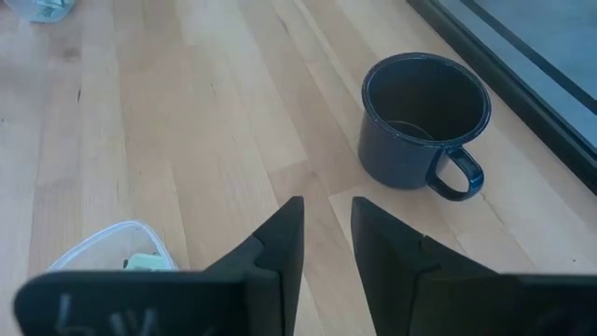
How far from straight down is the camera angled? Approximately 30 deg.
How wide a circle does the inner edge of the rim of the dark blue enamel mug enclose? Approximately 8.9 cm.
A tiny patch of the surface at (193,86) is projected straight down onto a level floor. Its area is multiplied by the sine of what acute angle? Approximately 90 deg.
